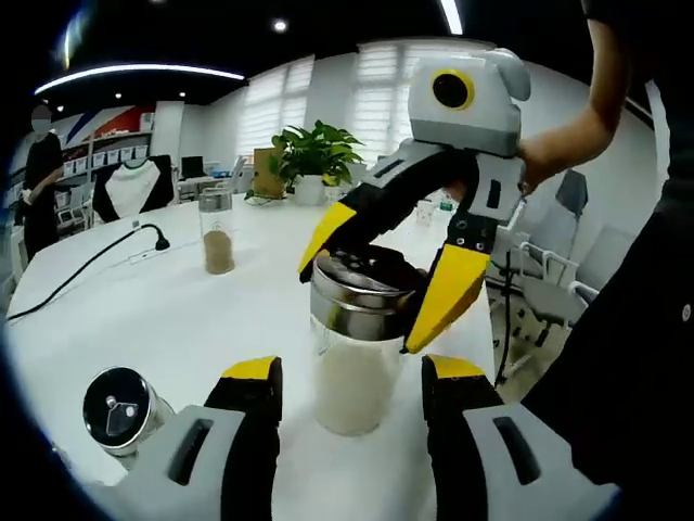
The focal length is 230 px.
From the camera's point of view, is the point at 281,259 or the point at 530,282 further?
the point at 530,282

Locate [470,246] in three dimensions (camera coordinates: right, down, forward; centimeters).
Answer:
(4.8, -0.5, 8.6)

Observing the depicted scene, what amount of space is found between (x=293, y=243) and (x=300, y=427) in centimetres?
39.1

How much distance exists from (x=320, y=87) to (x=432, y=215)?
2.82 meters

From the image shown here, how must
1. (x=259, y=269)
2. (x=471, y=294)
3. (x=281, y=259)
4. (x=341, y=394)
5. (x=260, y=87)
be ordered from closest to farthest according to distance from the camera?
1. (x=471, y=294)
2. (x=341, y=394)
3. (x=259, y=269)
4. (x=281, y=259)
5. (x=260, y=87)

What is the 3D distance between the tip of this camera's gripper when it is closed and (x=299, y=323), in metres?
0.13

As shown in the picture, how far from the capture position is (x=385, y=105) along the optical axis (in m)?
2.17

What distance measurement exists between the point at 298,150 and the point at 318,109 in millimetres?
2399

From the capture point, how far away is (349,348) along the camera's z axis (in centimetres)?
9.4

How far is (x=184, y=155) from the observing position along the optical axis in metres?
3.62

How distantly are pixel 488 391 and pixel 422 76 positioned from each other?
172 millimetres

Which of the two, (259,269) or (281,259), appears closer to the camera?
(259,269)

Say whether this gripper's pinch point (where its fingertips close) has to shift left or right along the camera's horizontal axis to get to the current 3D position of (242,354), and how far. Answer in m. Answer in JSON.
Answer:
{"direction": "left", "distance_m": 0.102}

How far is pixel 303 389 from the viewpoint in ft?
0.52

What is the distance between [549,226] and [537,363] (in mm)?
1163

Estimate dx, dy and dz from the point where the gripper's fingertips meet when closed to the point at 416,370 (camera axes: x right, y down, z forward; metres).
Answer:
(0.061, 0.055, 0.065)

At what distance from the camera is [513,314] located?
1.58 metres

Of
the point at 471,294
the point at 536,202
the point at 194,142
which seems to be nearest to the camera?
the point at 471,294

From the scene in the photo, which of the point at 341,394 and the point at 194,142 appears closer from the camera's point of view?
the point at 341,394

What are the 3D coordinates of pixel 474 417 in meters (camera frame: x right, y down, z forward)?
(0.039, 0.052, 0.054)

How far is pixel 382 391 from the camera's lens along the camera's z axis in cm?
10.8

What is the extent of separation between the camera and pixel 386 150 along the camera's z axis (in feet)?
7.69

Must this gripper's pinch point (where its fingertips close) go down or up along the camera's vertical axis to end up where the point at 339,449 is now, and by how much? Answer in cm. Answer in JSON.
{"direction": "down", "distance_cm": 7.7}

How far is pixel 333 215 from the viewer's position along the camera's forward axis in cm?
12.7

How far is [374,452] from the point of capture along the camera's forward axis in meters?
0.11

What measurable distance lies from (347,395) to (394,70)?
2.97 meters

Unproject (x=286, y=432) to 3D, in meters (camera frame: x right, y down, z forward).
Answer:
(-0.047, 0.121, 0.119)
